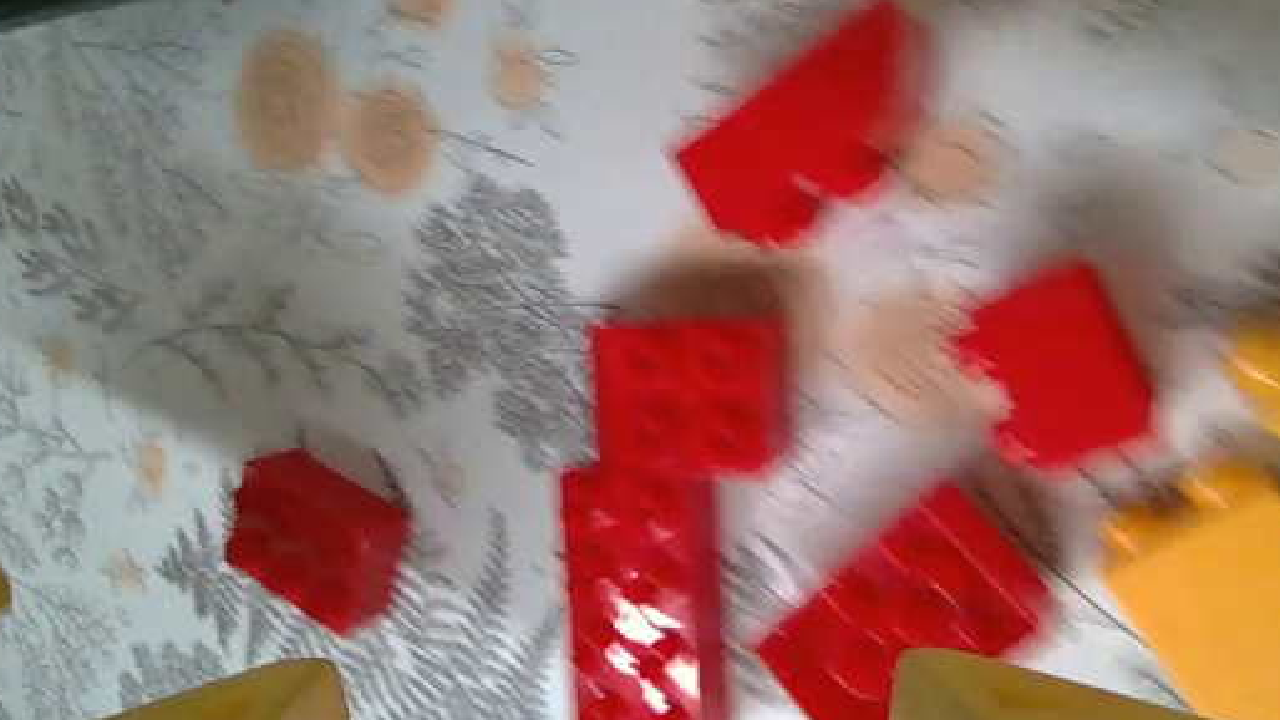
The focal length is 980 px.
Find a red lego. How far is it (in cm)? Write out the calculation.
Location: (940, 584)
Endpoints: (802, 706), (1008, 541)
Span in pixels = sqrt((1008 - 802)^2 + (706 - 541)^2) = 264 px
Physical span ≈ 5.0 cm
Distance = focal length * physical span / span in pixels = 980 * 5.0 / 264 = 18.6 cm
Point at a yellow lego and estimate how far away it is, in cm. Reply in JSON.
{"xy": [1266, 634], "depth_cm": 15.5}
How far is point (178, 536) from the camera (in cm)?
31.6
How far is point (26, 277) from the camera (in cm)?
34.6
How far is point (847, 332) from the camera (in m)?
0.20
